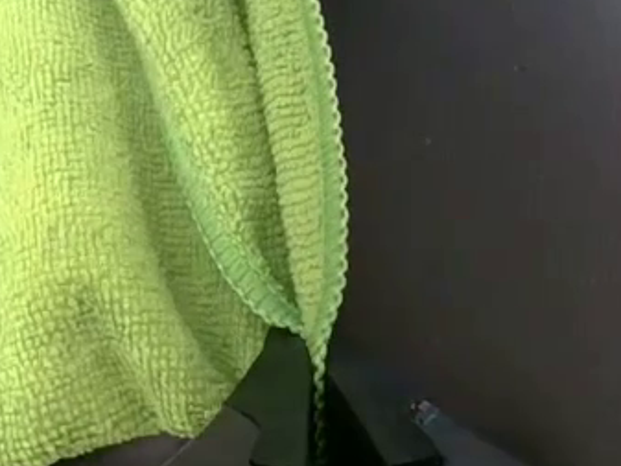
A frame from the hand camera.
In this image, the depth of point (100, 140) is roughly 13 cm.
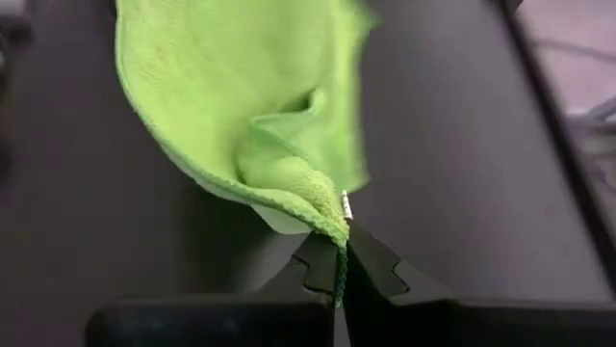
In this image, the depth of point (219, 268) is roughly 29 cm.
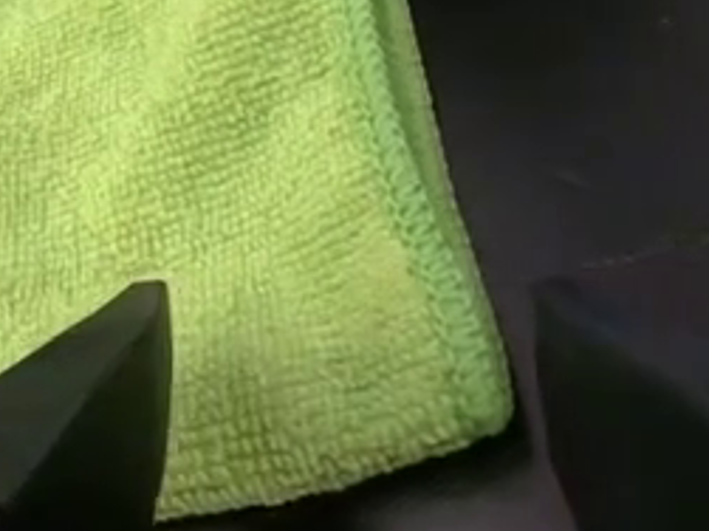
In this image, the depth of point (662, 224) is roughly 11 cm.
